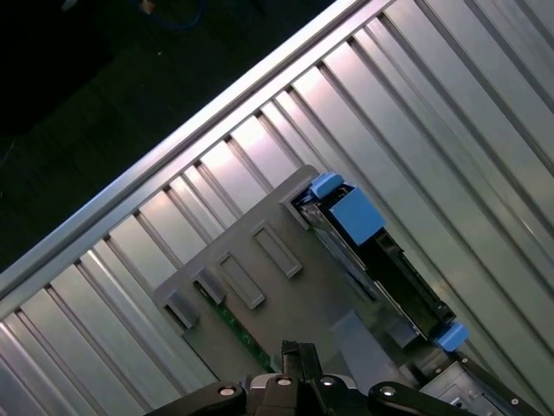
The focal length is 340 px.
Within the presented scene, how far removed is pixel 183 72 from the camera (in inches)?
43.92

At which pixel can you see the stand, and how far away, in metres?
(286, 295), 0.334 metres

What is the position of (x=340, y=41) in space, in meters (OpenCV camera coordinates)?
(0.063, -0.171, 0.340)

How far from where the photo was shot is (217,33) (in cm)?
111.5

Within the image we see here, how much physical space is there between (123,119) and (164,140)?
2.963 feet

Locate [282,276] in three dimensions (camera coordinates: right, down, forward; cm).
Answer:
(0.5, 6.2, 33.3)

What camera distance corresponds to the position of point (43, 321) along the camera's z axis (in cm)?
34.2

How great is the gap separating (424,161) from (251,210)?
180 mm

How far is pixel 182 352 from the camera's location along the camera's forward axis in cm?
34.3

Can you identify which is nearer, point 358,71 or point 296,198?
point 296,198

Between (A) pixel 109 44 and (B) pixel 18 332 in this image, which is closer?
(B) pixel 18 332

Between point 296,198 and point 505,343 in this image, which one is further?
point 505,343

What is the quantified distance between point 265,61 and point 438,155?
0.197m

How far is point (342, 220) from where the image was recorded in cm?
18.5

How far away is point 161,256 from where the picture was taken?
1.124 ft

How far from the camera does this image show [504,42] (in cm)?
33.9

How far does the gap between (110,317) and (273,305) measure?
0.165 m

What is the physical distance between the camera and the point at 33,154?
3.678 ft
